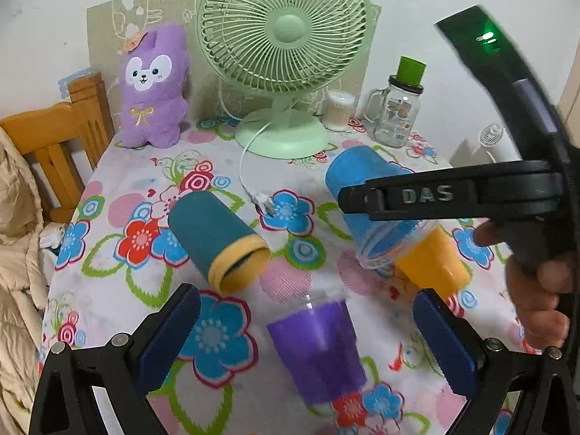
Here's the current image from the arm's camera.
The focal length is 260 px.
> depth of the cotton-swab tub at x=338, y=109
From where the picture was taken, the cotton-swab tub at x=338, y=109 is about 48.1 centimeters away.
> hey which is further back, the purple plush at x=154, y=88 or the green fan at x=286, y=47
From the camera's viewpoint, the farther of the purple plush at x=154, y=88 and the green fan at x=286, y=47 is the purple plush.
> the cotton-swab tub at x=338, y=109, width
To fit around the cotton-swab tub at x=338, y=109, the fingers should spread 5.8 centimeters.
